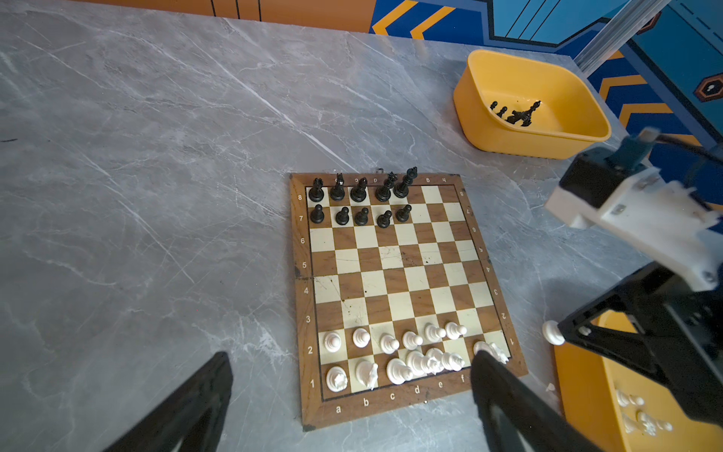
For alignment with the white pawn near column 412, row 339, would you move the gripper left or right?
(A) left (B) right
(B) right
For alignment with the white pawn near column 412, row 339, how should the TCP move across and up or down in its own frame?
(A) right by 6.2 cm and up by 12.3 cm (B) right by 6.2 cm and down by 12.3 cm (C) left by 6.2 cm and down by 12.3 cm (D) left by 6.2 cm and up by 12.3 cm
(B) right by 6.2 cm and down by 12.3 cm
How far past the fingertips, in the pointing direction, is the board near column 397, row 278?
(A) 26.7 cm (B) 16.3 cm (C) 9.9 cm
(B) 16.3 cm
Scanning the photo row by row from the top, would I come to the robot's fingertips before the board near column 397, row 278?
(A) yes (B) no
(B) no
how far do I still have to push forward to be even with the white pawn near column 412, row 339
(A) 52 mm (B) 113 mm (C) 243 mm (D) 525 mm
(B) 113 mm
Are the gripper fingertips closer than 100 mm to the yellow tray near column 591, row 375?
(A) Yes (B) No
(B) No
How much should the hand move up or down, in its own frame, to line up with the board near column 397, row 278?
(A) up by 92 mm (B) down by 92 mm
(B) down by 92 mm
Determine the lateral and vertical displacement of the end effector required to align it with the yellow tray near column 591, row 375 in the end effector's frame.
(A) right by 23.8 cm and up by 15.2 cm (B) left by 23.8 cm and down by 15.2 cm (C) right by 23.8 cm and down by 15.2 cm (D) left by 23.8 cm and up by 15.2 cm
(C) right by 23.8 cm and down by 15.2 cm
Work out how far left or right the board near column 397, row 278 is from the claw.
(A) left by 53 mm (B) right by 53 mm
(B) right by 53 mm
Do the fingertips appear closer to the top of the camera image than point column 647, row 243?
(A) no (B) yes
(A) no
